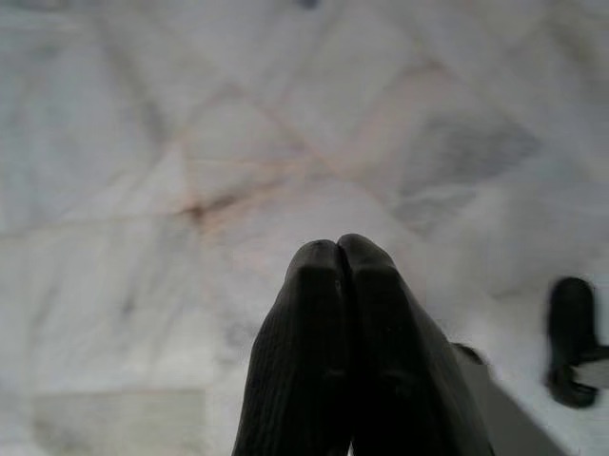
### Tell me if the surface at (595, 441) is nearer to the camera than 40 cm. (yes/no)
no

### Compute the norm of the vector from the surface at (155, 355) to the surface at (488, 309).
54.8 cm

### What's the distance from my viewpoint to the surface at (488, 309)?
58.9 cm

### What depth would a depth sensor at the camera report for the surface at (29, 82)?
80.4 cm

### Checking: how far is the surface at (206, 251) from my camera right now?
65.4 cm

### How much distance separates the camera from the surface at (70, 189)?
76.5 cm

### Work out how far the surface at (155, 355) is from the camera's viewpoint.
65.1 cm

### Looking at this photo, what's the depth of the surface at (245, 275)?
63.9 cm

